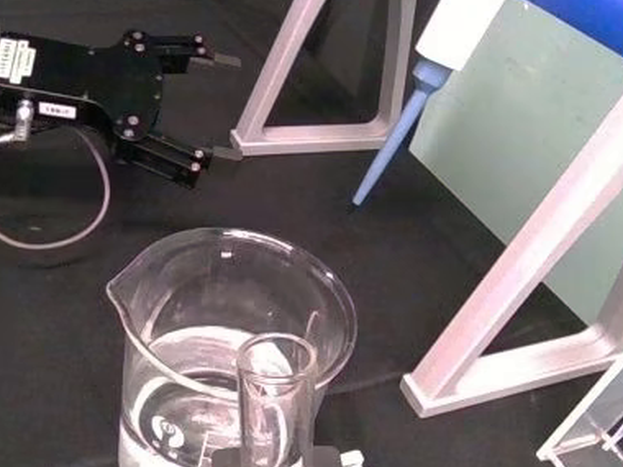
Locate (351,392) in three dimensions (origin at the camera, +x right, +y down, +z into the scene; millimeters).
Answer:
(24, 98, 397)

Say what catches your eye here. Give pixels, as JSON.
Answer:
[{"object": "test tube", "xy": [274, 397]}, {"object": "beaker", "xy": [228, 349]}]

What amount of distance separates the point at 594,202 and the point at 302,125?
0.364m

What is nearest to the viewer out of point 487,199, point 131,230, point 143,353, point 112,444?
point 143,353

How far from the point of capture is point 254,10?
0.837 m

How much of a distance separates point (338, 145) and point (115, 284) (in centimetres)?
39.1

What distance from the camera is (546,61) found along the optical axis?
85.1 centimetres

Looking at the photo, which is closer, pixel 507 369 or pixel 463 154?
pixel 507 369

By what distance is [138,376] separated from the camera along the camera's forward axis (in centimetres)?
24.1

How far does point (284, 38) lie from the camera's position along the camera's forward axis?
52.5cm

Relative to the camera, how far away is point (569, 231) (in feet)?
1.055

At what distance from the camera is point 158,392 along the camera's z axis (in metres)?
0.237

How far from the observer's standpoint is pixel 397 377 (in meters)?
0.414

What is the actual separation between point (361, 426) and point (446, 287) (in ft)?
0.508

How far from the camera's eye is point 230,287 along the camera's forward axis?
297 millimetres

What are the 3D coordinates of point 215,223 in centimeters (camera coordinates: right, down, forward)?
(-7.3, -0.7, 48.3)

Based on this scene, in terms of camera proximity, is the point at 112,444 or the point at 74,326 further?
the point at 74,326

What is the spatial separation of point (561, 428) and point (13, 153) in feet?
1.388
